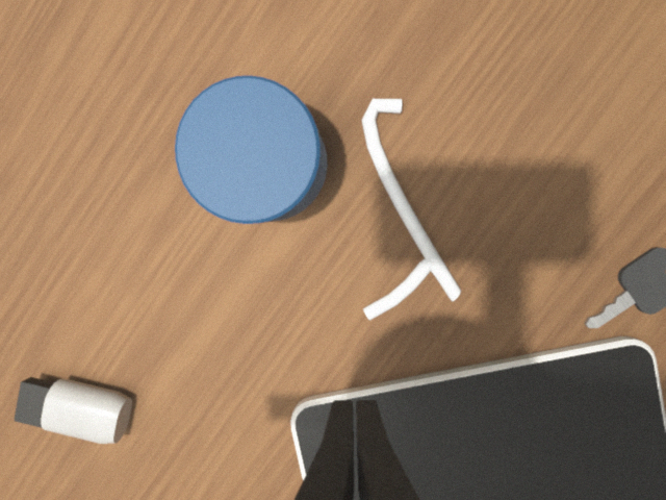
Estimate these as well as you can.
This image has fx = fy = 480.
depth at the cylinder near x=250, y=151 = 166 mm.
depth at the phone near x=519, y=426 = 210 mm.
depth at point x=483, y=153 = 209 mm.
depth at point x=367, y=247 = 215 mm.
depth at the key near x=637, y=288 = 208 mm.
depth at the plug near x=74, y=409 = 209 mm.
